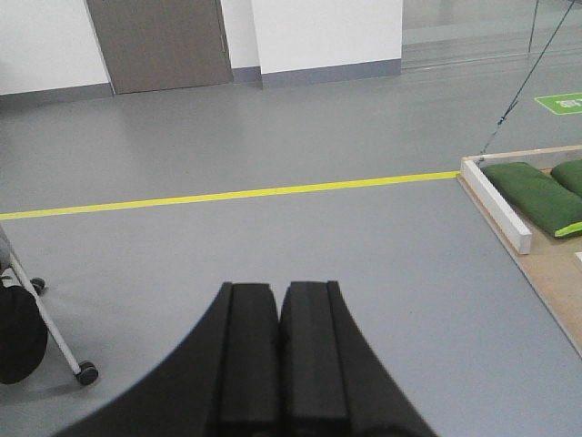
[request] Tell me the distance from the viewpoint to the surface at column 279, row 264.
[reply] 1.52m
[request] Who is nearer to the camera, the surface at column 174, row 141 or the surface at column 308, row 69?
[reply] The surface at column 174, row 141
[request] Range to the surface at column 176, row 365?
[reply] 0.09m
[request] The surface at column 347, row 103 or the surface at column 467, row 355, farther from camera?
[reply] The surface at column 347, row 103
